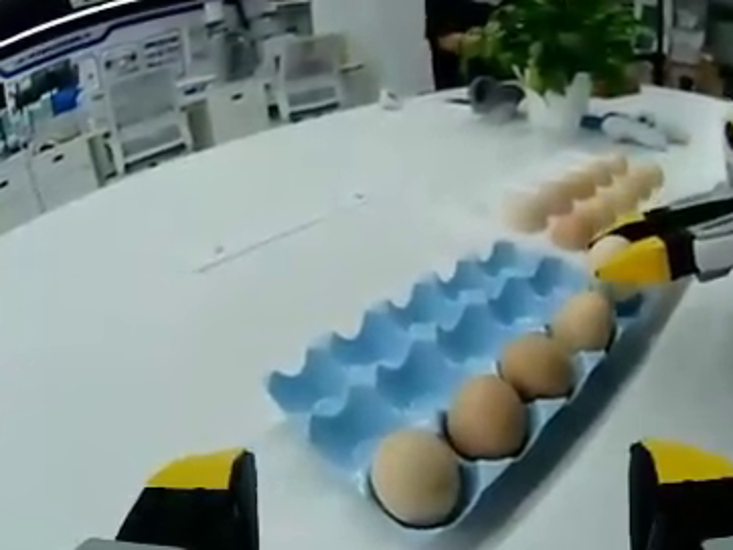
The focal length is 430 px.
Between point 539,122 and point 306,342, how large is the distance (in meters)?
0.736

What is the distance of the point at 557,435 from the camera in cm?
22.2

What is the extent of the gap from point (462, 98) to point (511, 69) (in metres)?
0.437

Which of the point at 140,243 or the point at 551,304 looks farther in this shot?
the point at 140,243

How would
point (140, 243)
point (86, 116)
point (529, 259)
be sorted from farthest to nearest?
point (86, 116), point (140, 243), point (529, 259)

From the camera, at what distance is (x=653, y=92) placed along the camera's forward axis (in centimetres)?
123.5

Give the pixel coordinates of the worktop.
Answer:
[120, 346]

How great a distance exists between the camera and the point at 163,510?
0.075 meters

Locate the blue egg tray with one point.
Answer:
(383, 350)

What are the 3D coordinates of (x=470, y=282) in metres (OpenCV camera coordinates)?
(0.082, 0.006, 0.333)

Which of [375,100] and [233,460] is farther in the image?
[375,100]

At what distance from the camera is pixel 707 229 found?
0.205 meters

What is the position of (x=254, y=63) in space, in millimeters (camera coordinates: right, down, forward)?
(-943, -1634, 3035)

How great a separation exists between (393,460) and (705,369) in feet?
0.760

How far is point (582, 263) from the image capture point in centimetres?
31.3

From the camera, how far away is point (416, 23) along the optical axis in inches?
113.52

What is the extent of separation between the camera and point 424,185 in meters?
0.578

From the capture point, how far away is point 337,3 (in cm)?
306.0

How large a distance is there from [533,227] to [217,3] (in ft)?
22.906
